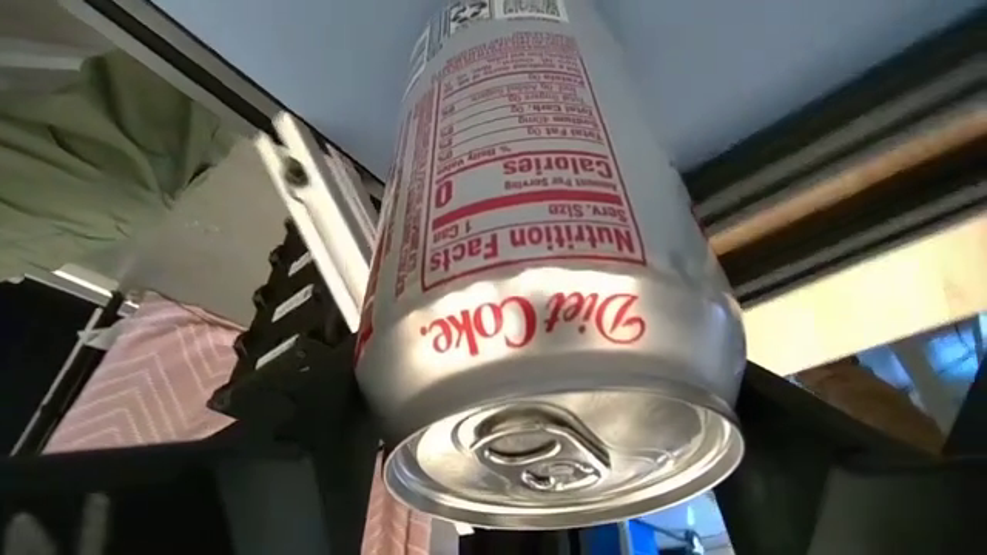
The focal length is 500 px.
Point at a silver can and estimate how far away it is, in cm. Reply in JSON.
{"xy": [549, 349], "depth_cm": 6.9}
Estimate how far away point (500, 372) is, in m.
0.069
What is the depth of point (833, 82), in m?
0.134
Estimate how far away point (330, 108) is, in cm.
14.4
